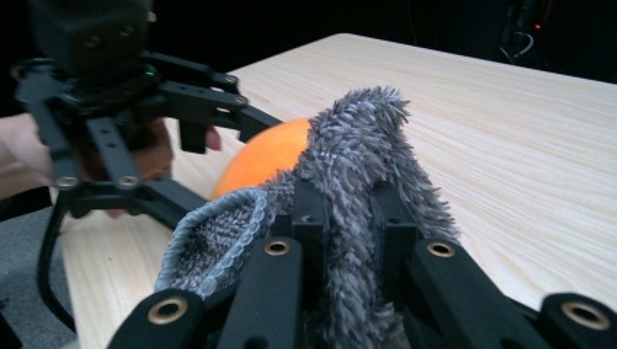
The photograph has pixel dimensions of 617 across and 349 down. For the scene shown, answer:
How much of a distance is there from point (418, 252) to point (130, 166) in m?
0.128

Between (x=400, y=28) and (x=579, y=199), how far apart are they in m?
1.432

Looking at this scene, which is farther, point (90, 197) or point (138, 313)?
point (90, 197)

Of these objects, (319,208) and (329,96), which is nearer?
(319,208)

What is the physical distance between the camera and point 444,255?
67 mm

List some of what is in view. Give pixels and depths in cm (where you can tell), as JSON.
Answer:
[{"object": "ball", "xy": [262, 156]}, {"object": "grey fuzzy cloth", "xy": [357, 166], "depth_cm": 8.5}]

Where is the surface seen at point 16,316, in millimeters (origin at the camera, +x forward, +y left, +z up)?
(1028, 949, -463)

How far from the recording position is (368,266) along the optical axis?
7.6 cm

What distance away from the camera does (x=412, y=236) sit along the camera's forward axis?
7.2cm

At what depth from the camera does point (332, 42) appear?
0.669m

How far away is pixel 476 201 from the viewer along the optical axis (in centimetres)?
26.6

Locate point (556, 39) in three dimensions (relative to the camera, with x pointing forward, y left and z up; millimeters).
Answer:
(1548, -1226, 663)

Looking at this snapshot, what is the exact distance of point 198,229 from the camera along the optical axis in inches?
3.85

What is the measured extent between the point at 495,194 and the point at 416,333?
249 mm

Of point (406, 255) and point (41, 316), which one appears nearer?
point (406, 255)

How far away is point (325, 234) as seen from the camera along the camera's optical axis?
74 mm

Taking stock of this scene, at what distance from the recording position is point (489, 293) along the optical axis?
0.055 m

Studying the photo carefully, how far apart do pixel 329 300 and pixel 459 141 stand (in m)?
0.312
